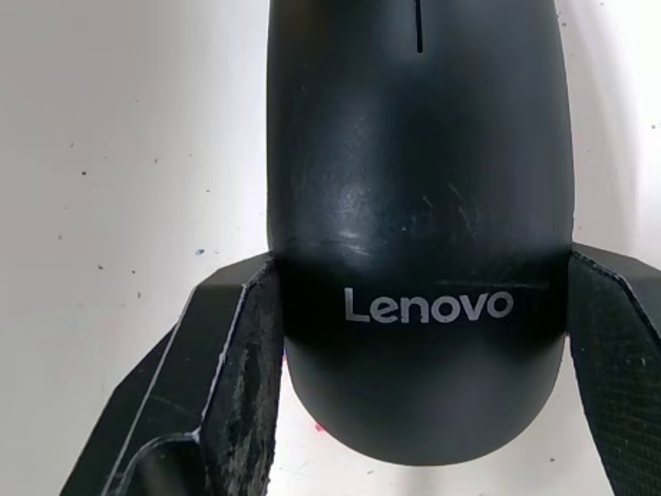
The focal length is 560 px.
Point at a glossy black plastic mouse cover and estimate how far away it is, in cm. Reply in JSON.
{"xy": [420, 156], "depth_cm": 8.7}
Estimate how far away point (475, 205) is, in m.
0.09
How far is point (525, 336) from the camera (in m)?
0.09
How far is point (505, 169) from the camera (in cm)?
8.8
